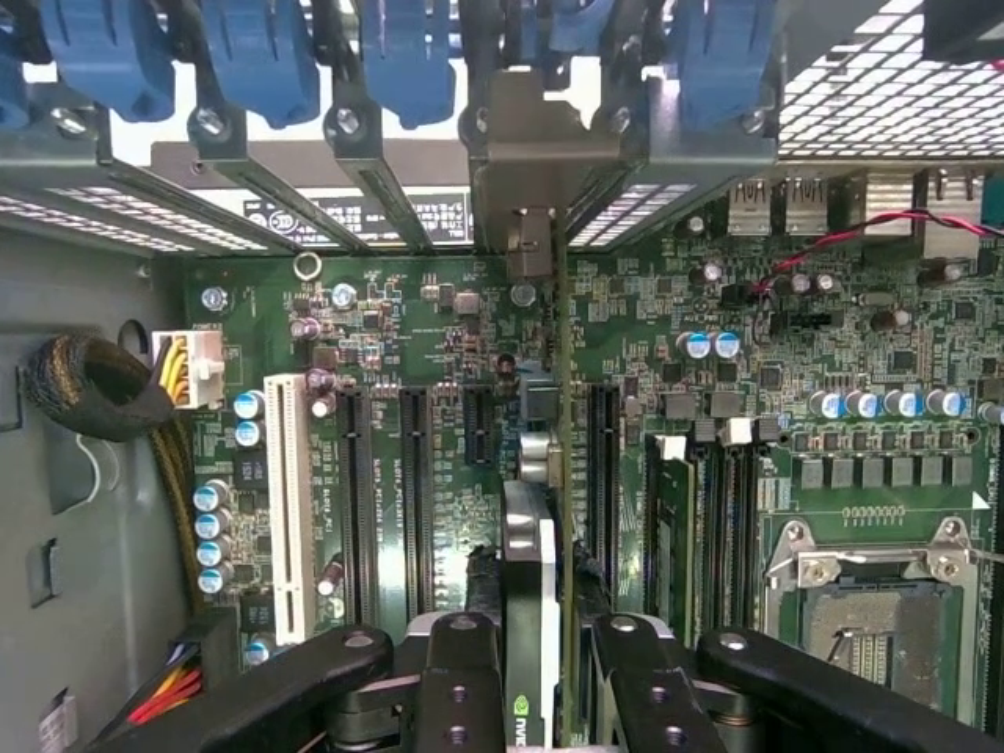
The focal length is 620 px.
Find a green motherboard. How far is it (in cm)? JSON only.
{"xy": [422, 328], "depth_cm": 20.3}
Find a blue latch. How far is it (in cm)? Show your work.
Location: (407, 55)
Edges: (365, 65), (449, 62)
Span in pixels = sqrt((449 - 365)^2 + (65 - 62)^2) = 84 px
Real span ≈ 1.1 cm
Depth = focal length * real span / span in pixels = 620 * 1.1 / 84 = 8.1 cm
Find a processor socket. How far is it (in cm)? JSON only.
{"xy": [879, 603], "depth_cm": 21.3}
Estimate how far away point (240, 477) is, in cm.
20.2
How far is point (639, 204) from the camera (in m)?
0.126
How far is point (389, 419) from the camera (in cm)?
20.5
